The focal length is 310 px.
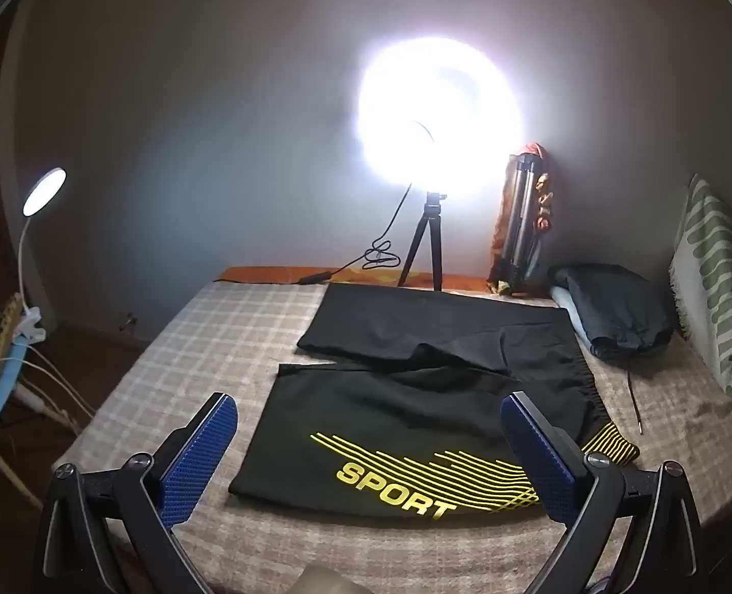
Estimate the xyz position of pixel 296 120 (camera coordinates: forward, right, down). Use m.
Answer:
(0.556, -0.143, -0.364)

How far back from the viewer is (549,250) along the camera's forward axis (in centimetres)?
64.0

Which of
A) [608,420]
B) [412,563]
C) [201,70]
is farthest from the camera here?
[201,70]

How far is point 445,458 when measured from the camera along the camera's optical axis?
301 mm

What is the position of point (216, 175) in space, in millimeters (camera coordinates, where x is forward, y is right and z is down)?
(627, -346, -283)

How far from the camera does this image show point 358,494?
0.27m

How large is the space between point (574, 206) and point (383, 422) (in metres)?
0.62

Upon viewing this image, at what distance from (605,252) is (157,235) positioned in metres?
1.19

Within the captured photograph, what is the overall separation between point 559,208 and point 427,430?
570mm

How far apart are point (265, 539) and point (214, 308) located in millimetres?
462

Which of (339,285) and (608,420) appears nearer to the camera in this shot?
(608,420)

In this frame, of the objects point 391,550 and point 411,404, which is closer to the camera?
point 391,550

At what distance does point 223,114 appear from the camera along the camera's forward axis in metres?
0.56

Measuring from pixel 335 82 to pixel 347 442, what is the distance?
61.7cm

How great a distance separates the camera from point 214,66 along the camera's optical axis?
1.635ft

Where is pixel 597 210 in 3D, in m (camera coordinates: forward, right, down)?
(0.571, 0.551, -0.211)

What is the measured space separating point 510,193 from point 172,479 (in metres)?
0.68

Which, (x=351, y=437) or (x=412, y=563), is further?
(x=351, y=437)

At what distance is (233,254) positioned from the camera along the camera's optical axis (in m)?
0.72

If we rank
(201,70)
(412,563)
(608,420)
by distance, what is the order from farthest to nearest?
(201,70)
(608,420)
(412,563)

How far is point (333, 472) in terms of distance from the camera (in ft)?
0.95

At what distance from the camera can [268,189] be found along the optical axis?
635 mm

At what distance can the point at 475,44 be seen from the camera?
0.43m
